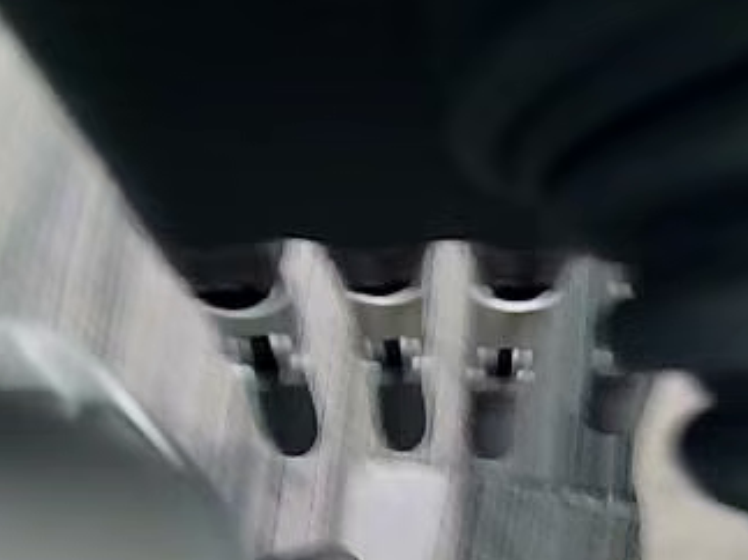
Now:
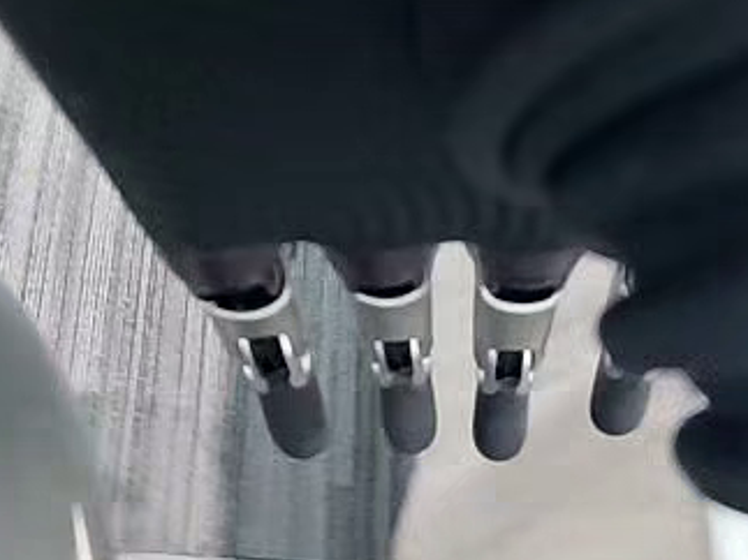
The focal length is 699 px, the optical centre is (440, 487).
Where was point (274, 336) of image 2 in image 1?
on the gripper
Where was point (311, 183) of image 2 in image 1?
on the gripper
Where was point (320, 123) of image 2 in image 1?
on the gripper
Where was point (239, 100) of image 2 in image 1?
on the gripper
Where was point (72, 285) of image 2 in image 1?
hidden
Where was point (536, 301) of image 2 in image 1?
on the gripper
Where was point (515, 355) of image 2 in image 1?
on the gripper
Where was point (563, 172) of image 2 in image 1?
on the gripper
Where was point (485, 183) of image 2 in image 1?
on the gripper
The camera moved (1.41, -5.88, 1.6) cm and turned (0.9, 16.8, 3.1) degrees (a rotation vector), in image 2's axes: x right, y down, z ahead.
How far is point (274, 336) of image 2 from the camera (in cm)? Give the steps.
Match in image 1: it moves with the camera, so can't triangulate
Depth ≈ 13.3 cm
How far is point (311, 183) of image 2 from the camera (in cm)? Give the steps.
Match in image 1: it moves with the camera, so can't triangulate
Depth ≈ 8.0 cm
